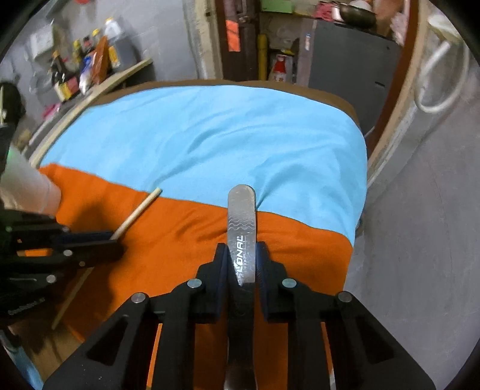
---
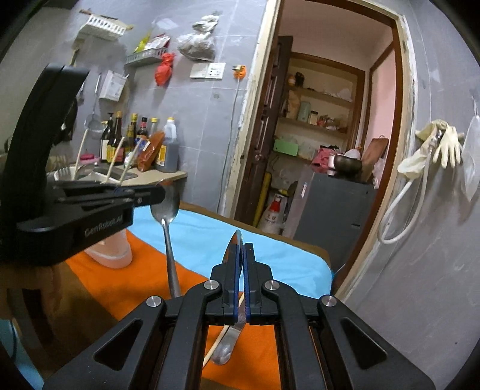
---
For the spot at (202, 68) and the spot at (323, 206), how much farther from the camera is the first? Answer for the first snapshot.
The front-to-back separation from the spot at (323, 206) back to the spot at (202, 68) is 15.3 inches.
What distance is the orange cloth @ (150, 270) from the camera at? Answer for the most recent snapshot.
The distance between the lens and the orange cloth @ (150, 270) is 10.0 inches.
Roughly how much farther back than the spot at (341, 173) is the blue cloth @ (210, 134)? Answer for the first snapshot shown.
From the camera, the blue cloth @ (210, 134) is more distant than the spot at (341, 173) by 1.1 inches.
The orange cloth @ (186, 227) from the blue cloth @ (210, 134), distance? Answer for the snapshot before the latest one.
The distance of the orange cloth @ (186, 227) from the blue cloth @ (210, 134) is about 3.6 inches.
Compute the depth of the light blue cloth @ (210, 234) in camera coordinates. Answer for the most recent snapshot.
From where the picture was taken, the light blue cloth @ (210, 234) is about 14.6 inches away.
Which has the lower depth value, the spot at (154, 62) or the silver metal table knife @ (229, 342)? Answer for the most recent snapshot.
Of the spot at (154, 62) and the silver metal table knife @ (229, 342), the shallower in depth is the silver metal table knife @ (229, 342).
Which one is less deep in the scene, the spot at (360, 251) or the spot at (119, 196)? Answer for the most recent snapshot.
Depth-wise, of the spot at (360, 251) and the spot at (119, 196), the nearer is the spot at (119, 196).
